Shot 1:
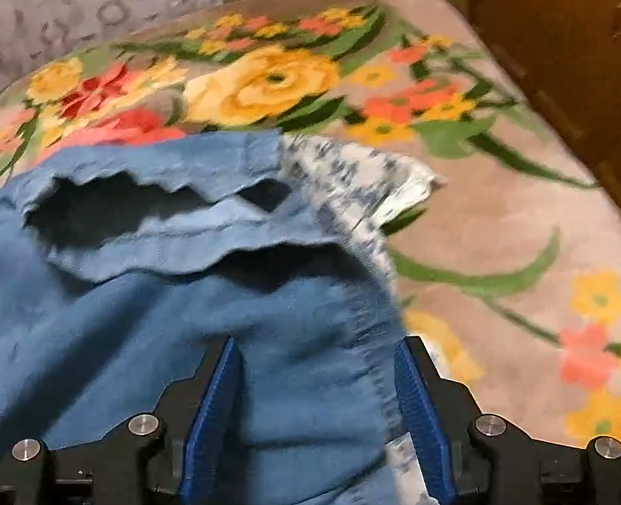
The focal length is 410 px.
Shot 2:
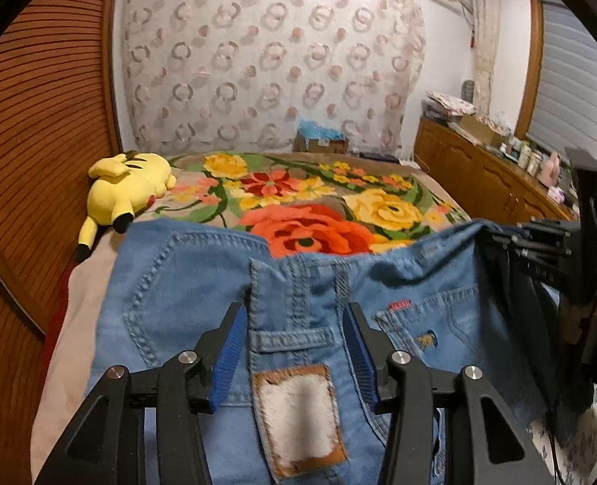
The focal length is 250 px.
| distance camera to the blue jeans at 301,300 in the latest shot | 6.4 inches |
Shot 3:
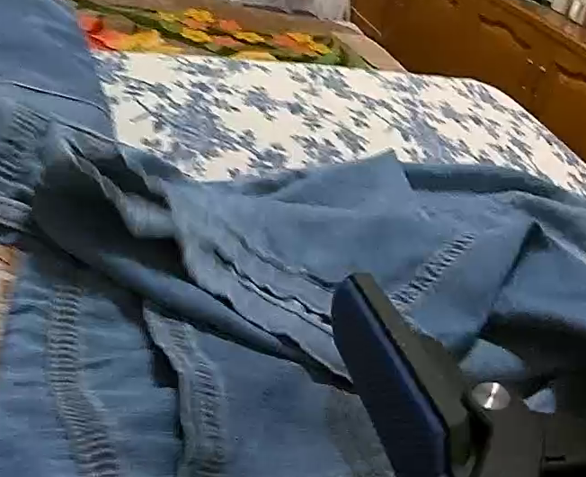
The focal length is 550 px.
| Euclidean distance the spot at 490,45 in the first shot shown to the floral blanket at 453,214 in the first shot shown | 52.5 inches |
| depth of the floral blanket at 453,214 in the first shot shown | 21.6 inches |
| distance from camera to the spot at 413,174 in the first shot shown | 23.2 inches |
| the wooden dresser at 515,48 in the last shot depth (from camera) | 63.9 inches |
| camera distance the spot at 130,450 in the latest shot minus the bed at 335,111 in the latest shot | -12.7 inches |
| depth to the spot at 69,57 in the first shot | 42.5 inches |
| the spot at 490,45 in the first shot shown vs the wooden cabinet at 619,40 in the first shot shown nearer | the wooden cabinet at 619,40 in the first shot shown |
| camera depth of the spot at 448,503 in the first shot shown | 2.6 inches |
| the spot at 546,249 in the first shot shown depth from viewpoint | 19.5 inches |
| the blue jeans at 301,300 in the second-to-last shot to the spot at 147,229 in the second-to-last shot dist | 5.4 inches |
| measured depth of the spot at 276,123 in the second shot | 66.4 inches |
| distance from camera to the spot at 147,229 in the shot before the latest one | 7.2 inches |
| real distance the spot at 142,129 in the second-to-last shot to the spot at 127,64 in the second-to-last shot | 21.3 inches |
